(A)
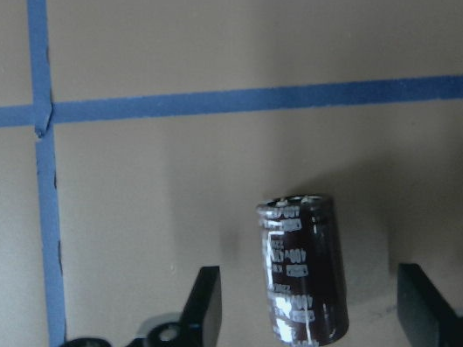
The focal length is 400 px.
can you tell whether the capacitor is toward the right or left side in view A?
right
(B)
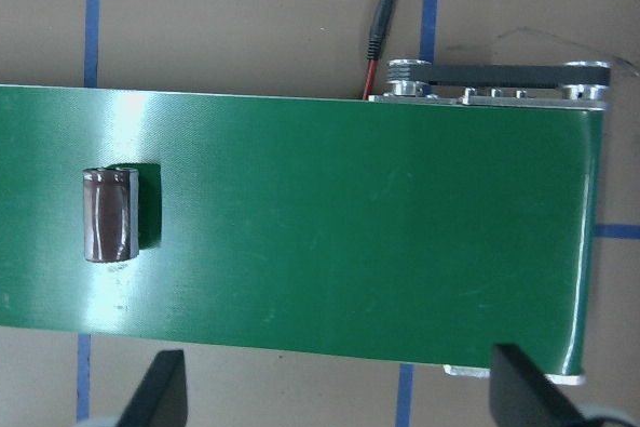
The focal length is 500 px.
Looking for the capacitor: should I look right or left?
left
